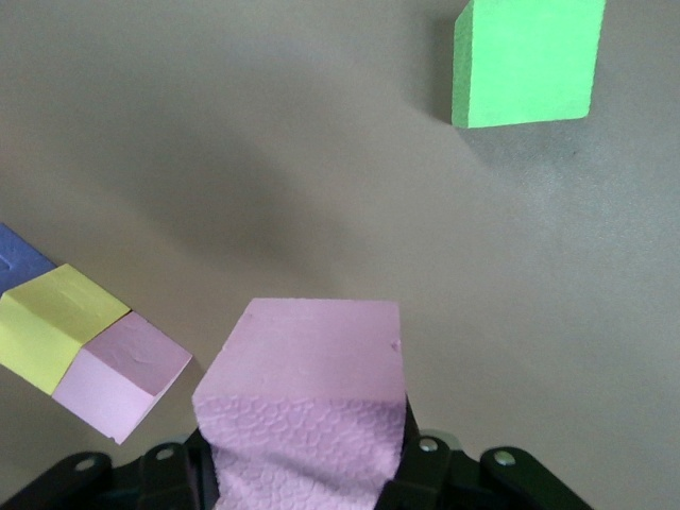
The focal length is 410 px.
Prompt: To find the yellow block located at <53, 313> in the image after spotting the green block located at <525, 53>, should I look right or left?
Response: left

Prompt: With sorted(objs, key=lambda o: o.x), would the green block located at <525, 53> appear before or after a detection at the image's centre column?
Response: after

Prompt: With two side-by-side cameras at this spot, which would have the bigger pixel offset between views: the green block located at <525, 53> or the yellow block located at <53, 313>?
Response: the green block

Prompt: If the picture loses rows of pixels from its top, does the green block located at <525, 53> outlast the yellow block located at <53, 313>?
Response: no

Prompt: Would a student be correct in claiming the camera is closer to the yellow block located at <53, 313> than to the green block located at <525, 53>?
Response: no

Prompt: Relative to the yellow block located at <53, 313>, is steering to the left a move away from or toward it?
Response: toward

